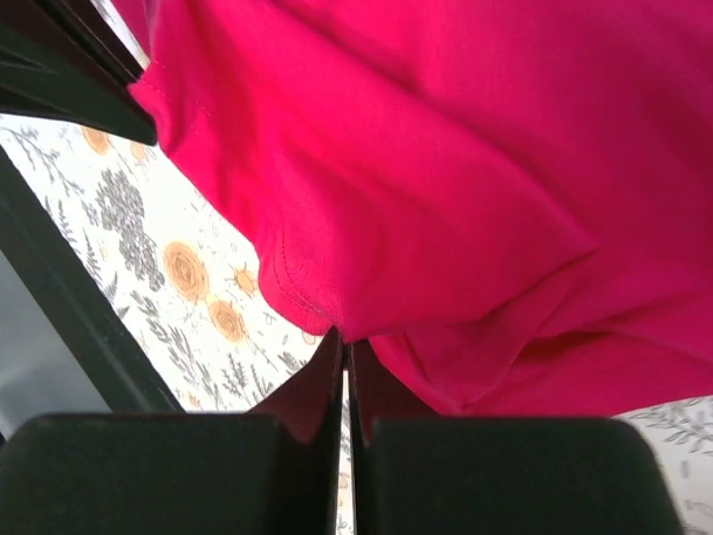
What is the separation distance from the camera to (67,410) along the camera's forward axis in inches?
19.78

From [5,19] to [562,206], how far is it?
6.39 inches

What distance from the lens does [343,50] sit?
157mm

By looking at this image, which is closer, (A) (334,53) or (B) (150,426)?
(B) (150,426)

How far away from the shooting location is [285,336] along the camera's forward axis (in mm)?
259

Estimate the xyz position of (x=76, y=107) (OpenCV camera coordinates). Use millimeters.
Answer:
(-92, -53, 149)

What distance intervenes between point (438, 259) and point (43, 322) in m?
0.452

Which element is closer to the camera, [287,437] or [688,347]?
[287,437]

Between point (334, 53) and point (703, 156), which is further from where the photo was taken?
point (334, 53)

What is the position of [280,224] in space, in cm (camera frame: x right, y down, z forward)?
(-2.7, -1.5, 16.2)

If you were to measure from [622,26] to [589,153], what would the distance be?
0.034 m

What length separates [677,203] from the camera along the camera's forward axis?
13.1 cm

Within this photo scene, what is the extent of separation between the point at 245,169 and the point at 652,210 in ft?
0.443

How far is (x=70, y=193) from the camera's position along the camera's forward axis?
0.331 meters

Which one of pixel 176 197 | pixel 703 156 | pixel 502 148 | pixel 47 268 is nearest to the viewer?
pixel 703 156

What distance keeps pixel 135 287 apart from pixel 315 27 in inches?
9.43

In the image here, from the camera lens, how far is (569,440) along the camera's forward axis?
3.2cm

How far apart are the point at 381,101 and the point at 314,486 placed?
12.8cm

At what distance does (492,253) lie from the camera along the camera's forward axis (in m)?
0.149

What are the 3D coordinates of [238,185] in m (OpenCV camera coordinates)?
(-0.045, -0.031, 0.173)

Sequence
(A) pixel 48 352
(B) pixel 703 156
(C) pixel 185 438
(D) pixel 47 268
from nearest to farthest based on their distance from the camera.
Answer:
(C) pixel 185 438 → (B) pixel 703 156 → (D) pixel 47 268 → (A) pixel 48 352

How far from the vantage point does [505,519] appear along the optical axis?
0.096 feet

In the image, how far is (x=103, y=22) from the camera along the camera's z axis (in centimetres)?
14.0
